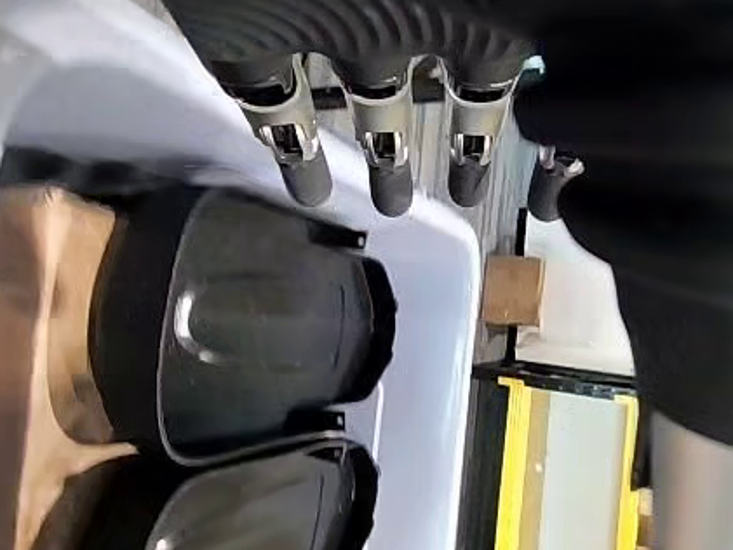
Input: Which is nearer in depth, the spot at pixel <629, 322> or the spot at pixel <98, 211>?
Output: That's the spot at pixel <629, 322>.
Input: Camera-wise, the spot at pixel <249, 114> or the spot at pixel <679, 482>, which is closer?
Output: The nearer one is the spot at pixel <679, 482>.
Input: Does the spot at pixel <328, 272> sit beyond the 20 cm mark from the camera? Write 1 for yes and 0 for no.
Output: 1
